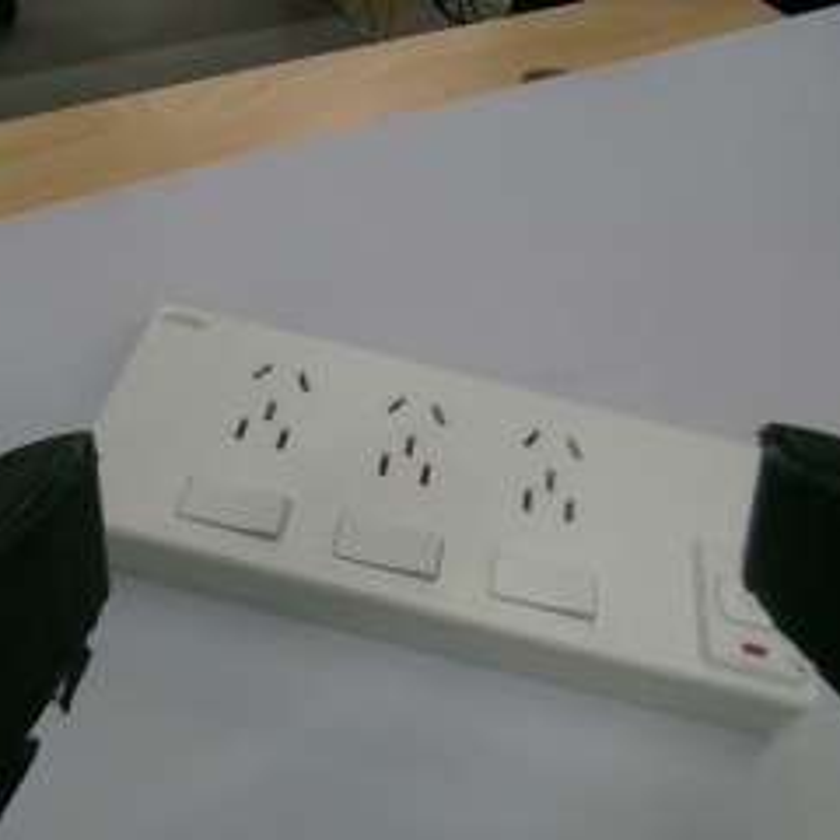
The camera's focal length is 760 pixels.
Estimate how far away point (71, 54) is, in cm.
147.3
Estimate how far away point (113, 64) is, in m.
1.468
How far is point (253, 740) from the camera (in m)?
0.201
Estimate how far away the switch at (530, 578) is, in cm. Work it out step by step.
Real size ≈ 2.9 cm
Opposite edges: (495, 570), (596, 595)
Size in pixels = sqrt((596 - 495)^2 + (595 - 570)^2) = 104 px
Depth = focal length * real size / size in pixels = 760 * 2.9 / 104 = 21.2 cm
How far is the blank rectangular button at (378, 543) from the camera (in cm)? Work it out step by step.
Real size ≈ 2.9 cm
Opposite edges: (336, 534), (438, 557)
Size in pixels = sqrt((438 - 336)^2 + (557 - 534)^2) = 105 px
Depth = focal length * real size / size in pixels = 760 * 2.9 / 105 = 21.0 cm
